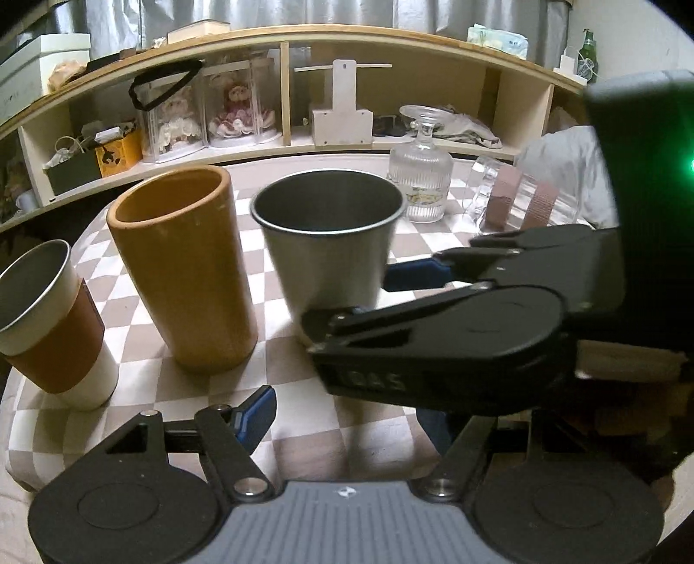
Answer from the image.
Is the steel cup near (329, 251) more than 6 cm from where the picture was taken?

Yes

Is pixel (350, 47) further back in the scene than pixel (206, 400)?

Yes

distance the steel cup near (329, 251) and pixel (350, 47)
Report lengths in cm. Round it.

87 cm

Looking at this photo, what's the depth of pixel (495, 386)? Report lengths in cm. Round it.

7 cm

What is the depth value of pixel (177, 86)? Report lengths in cm. Round it.

53 cm

